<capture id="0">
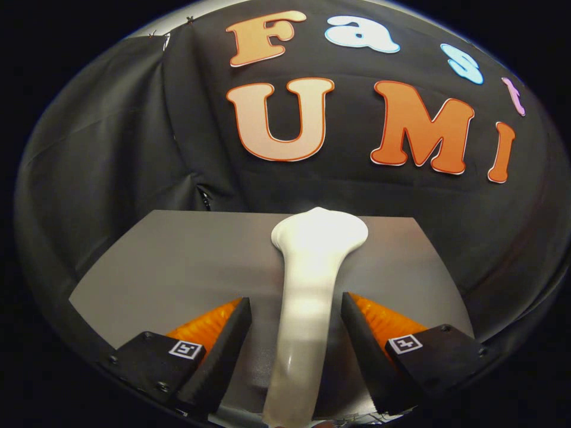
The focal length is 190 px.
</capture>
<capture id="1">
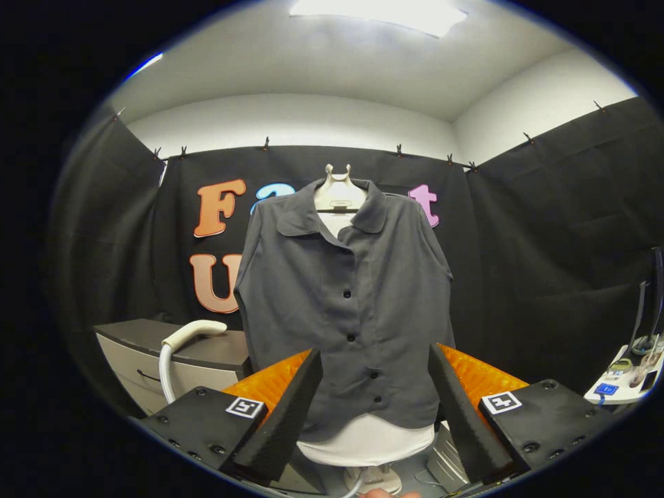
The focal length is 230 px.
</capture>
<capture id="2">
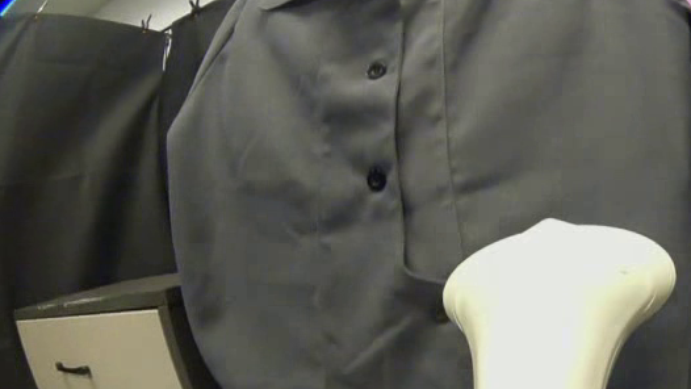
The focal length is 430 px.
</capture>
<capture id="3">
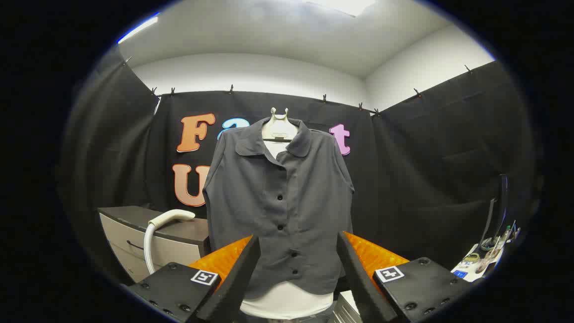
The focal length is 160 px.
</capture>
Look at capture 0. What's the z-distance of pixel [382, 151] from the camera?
About 0.499 metres.

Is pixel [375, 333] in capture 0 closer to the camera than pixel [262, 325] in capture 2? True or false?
True.

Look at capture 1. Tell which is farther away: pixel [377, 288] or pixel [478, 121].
Pixel [478, 121].

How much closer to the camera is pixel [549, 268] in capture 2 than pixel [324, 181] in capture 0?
0.482 metres.

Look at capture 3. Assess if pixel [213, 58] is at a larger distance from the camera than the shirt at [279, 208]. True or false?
True.

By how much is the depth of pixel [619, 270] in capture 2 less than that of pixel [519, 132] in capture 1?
0.952 metres.

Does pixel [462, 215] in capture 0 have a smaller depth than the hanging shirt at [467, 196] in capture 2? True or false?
False.

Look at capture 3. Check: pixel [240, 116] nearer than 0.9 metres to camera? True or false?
False.

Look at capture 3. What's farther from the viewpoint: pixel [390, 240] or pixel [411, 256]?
Pixel [390, 240].

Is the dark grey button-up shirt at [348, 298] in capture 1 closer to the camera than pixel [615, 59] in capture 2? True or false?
False.

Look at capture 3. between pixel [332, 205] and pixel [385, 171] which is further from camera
Pixel [385, 171].

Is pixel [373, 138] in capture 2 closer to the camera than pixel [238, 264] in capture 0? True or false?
False.

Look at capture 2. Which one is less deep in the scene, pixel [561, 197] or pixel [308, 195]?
Pixel [561, 197].

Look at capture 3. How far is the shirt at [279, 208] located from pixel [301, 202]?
About 0.069 metres.

